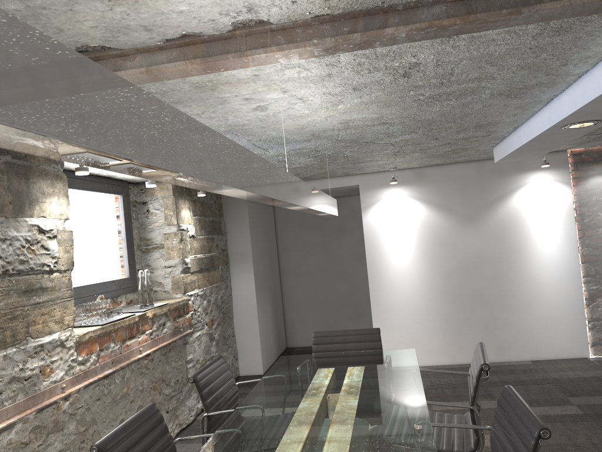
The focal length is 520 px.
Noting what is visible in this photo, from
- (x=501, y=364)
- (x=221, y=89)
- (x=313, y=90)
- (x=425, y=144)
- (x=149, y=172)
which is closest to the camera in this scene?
(x=149, y=172)

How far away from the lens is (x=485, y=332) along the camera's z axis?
218 inches

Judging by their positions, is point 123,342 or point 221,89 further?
point 123,342

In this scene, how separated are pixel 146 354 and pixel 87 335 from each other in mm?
669

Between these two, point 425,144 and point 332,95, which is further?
point 425,144

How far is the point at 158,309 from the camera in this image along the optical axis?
13.4ft

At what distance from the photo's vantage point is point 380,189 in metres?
5.74

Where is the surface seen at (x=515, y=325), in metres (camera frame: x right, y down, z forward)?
(2.26, 1.05, 5.49)

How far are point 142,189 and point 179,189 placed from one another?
330 millimetres

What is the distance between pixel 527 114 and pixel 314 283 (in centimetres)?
437

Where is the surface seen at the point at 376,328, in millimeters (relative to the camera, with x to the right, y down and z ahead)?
(521, 707, 3595)

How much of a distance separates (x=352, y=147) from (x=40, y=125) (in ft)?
11.5

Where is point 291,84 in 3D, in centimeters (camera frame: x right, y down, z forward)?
(-4, -60, 220)

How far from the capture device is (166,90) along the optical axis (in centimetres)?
212

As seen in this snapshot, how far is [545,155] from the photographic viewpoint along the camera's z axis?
215 inches

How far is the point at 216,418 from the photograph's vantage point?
9.13 feet

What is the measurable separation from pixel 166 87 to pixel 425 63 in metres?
1.05

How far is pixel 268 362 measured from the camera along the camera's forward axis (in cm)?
625

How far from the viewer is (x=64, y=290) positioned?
298 cm

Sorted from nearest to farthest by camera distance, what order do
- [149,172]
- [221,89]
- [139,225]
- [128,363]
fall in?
1. [149,172]
2. [221,89]
3. [128,363]
4. [139,225]

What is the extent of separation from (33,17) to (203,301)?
395 cm

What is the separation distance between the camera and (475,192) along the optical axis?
557cm

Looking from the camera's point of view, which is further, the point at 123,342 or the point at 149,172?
the point at 123,342
